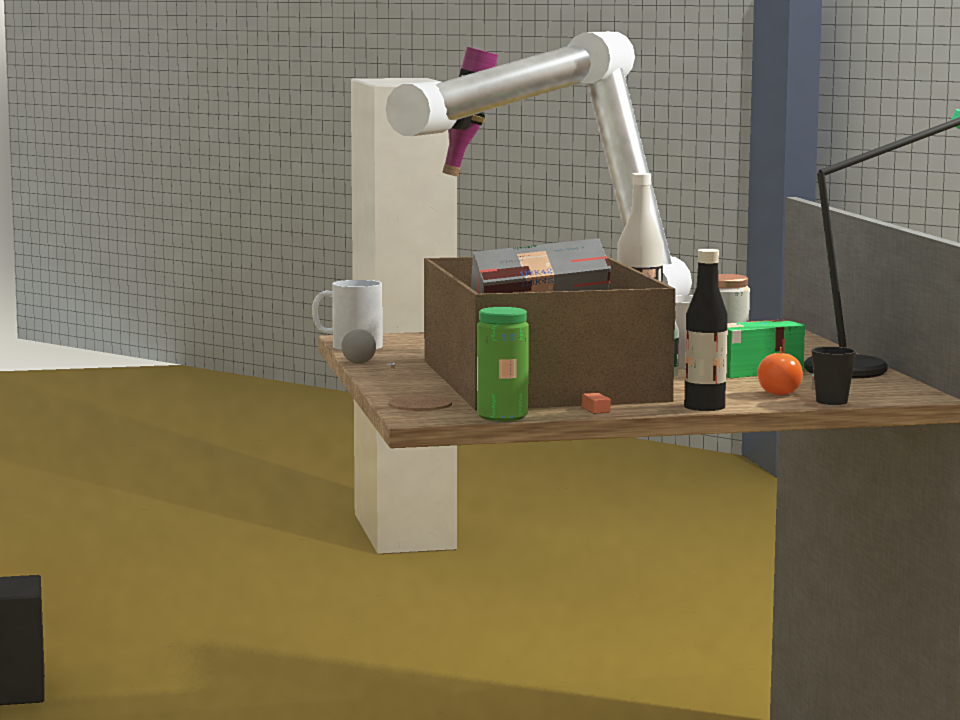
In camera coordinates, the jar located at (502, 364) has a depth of 2.79 m.
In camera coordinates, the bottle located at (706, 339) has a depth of 2.86 m.
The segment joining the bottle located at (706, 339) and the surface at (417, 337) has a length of 0.76 m.
